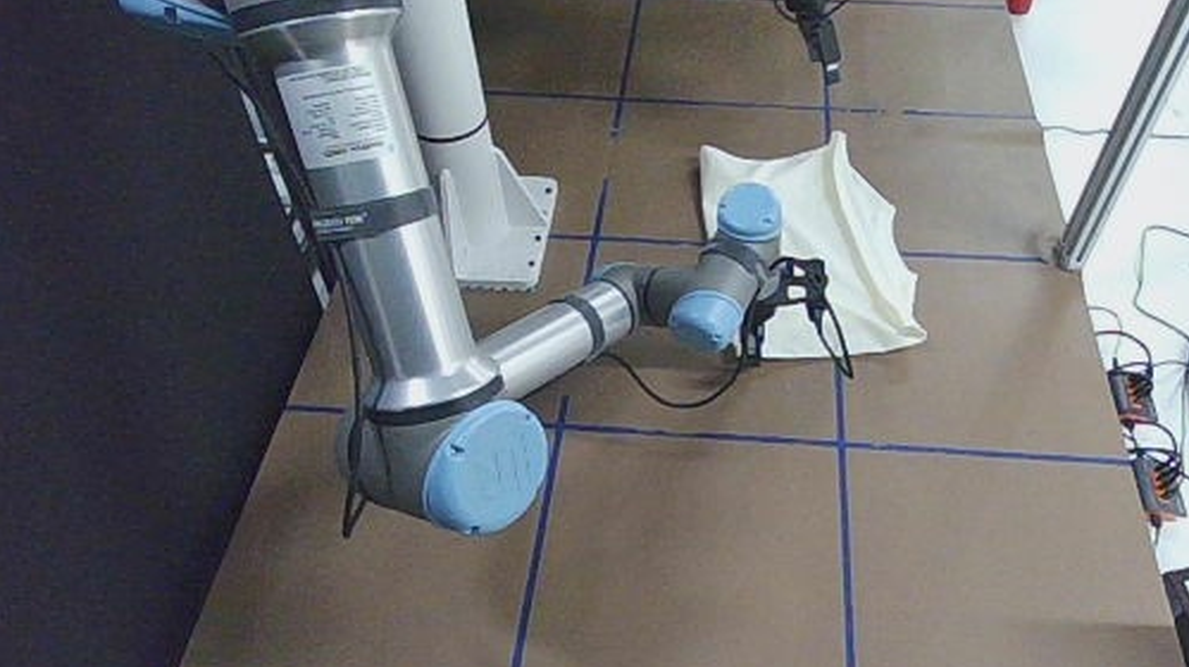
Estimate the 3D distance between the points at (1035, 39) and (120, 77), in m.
1.887
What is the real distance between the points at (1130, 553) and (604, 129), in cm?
115.6
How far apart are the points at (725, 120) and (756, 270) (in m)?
0.795
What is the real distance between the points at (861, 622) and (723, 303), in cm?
42.6
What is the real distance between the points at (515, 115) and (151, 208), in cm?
83.7
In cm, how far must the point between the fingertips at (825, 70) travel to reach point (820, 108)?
29.2
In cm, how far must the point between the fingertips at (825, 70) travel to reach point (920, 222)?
29.8
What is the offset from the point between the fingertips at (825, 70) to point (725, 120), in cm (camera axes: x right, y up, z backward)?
-14.7, 2.2, -26.7
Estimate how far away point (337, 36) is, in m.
0.590
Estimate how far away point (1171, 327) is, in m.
1.507
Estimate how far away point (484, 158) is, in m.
1.324
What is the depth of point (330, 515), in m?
1.162
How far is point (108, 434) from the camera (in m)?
0.949
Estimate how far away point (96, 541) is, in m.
0.946
